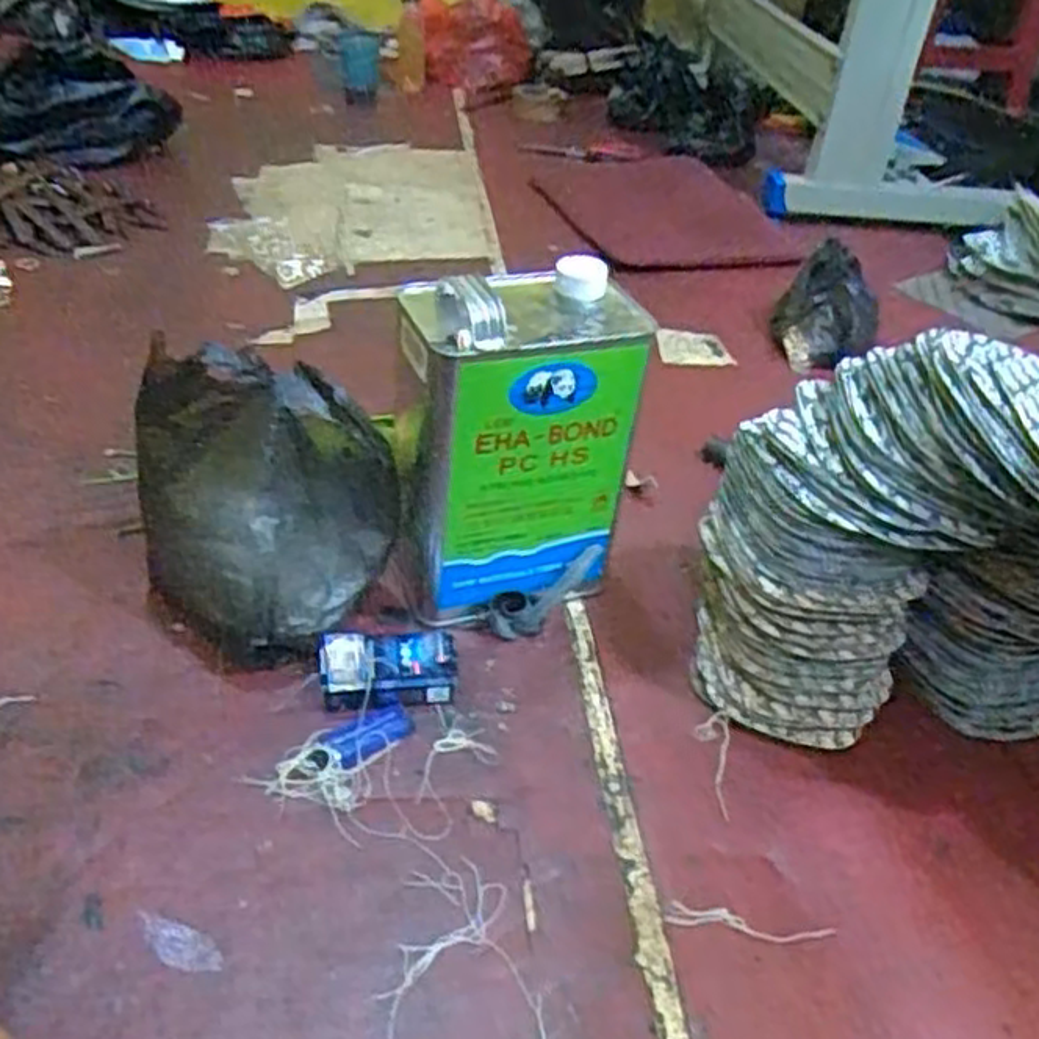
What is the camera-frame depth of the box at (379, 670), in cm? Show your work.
Edges: (318, 672), (458, 666)
Actual size across the view ≈ 10.1 cm
Size in the image = √((458 − 318)² + (672 − 666)²) = 140 px
Focal length ≈ 1020 px
Distance = focal length × actual size ÷ size in the image = 1020 × 10.1 ÷ 140 = 73.6 cm
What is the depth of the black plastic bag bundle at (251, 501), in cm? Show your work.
Edges: (249, 348), (249, 668)
Actual size across the view ≈ 23.3 cm
Size in the image = 668 − 348 = 320 px
Distance = focal length × actual size ÷ size in the image = 1020 × 23.3 ÷ 320 = 74.3 cm
